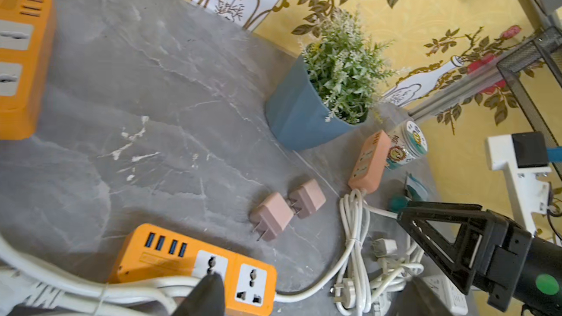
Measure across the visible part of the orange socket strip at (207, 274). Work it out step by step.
Real size ~ 16.0 cm
Edges: (121, 250), (274, 293)
Apparent size = sqrt((274 - 121)**2 + (293 - 250)**2) = 159 px
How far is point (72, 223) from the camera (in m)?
0.26
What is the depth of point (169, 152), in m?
0.34
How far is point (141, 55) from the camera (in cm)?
37.1
